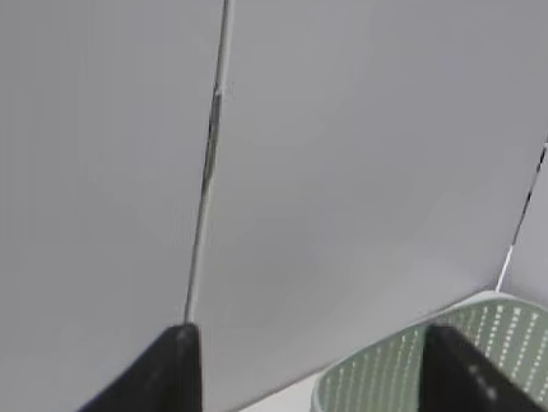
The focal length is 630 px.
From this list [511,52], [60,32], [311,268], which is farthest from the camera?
[511,52]

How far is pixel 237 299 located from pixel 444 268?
0.24 m

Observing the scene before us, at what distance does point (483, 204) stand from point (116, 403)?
0.50m

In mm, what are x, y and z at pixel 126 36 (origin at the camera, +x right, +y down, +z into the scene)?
(-57, -66, 246)

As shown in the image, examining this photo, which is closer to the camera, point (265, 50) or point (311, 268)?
point (265, 50)

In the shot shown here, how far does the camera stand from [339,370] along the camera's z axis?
1.072 feet

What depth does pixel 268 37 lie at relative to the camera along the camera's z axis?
295 mm

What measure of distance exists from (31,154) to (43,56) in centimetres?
3.8

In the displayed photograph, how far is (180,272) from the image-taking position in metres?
0.32

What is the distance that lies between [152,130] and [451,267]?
14.07 inches

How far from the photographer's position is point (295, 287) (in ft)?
1.31

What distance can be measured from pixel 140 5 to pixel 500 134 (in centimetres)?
35.1

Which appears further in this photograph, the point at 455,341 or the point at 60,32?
the point at 60,32

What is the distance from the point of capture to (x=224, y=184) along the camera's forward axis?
1.040ft

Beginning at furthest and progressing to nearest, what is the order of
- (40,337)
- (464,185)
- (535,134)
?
(535,134) > (464,185) > (40,337)

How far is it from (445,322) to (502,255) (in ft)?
0.85

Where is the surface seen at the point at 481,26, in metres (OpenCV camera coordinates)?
(0.139, -0.121, 0.418)

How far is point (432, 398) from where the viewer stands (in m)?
0.11

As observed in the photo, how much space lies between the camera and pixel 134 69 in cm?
25.5

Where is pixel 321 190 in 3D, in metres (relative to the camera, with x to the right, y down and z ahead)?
(0.029, -0.009, 0.375)

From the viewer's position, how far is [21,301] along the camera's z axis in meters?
0.27

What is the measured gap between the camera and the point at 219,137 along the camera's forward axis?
302mm

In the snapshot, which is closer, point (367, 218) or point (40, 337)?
point (40, 337)
